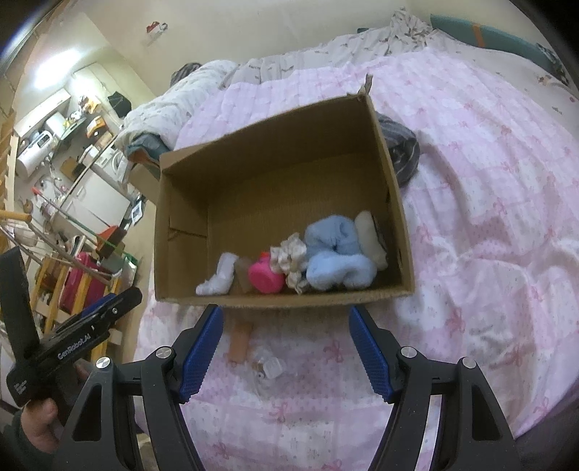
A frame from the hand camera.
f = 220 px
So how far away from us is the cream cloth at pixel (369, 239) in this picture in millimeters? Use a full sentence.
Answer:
The z-distance from the camera to the cream cloth at pixel (369, 239) is 207 mm.
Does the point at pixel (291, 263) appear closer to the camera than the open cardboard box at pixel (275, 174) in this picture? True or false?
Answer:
True.
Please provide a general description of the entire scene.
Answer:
An open cardboard box containing several soft items lies on a bed covered with a pale, patterned sheet. Two small items rest on the sheet in front of the box, and black gripper fingers extend into view from the bottom of the photo. A cluttered area with various household objects is visible to the left.
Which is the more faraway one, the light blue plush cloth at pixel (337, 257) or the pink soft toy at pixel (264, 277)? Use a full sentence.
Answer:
Of the light blue plush cloth at pixel (337, 257) and the pink soft toy at pixel (264, 277), the one farther from the camera is the pink soft toy.
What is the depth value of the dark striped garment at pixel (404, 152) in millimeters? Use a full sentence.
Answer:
From the viewpoint of this photo, the dark striped garment at pixel (404, 152) is 250 mm away.
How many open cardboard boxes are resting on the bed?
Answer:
There is one open cardboard box on the bed.
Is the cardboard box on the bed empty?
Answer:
No, it is not.
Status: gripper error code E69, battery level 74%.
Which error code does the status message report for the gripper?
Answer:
Error code E69.
